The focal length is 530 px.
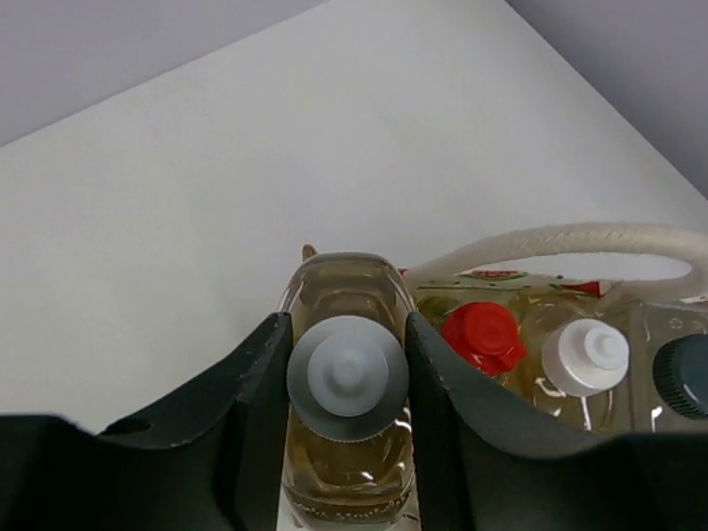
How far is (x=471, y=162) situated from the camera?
1.548 feet

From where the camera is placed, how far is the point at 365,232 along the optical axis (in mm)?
439

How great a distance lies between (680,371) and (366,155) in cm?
30.5

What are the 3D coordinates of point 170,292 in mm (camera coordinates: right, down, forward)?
(-142, 21, 407)

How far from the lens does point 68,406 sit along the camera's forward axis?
0.37m

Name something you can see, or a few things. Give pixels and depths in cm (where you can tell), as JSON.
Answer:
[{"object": "amber bottle", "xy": [346, 469], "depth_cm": 16.7}, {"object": "clear bottle", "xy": [701, 376]}, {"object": "yellow bottle", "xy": [452, 307]}]

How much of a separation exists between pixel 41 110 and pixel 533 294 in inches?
16.38

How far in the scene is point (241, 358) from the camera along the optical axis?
10.9cm

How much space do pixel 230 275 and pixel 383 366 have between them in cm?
30.3

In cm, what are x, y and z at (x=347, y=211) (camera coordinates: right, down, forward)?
(-0.5, -4.5, 44.4)

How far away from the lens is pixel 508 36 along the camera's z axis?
532 mm

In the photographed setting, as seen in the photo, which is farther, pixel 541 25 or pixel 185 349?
pixel 541 25

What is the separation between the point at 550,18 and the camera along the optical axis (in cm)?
55.2

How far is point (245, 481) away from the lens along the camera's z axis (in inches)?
3.34

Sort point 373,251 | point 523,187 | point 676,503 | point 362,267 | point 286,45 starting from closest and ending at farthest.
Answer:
point 676,503
point 362,267
point 373,251
point 523,187
point 286,45

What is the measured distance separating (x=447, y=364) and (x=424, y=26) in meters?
0.50

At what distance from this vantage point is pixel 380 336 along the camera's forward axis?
137 mm

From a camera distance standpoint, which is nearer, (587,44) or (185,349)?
(185,349)
